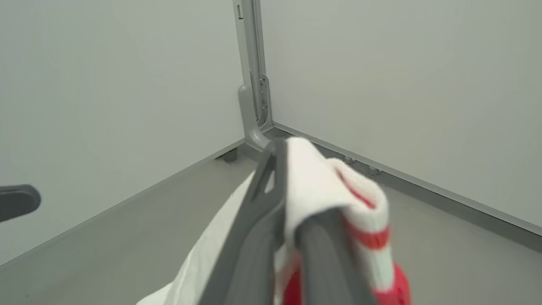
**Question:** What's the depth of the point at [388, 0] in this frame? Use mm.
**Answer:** It's about 680 millimetres away.

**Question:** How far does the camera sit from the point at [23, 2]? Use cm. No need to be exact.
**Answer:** The depth is 56 centimetres.

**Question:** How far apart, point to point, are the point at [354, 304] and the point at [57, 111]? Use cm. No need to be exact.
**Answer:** About 76 centimetres apart.

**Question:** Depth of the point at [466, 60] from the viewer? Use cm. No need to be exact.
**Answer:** Roughly 63 centimetres from the viewpoint.

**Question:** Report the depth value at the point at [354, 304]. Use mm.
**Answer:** Its depth is about 61 millimetres.

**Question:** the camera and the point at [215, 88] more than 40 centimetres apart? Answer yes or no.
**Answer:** Yes.

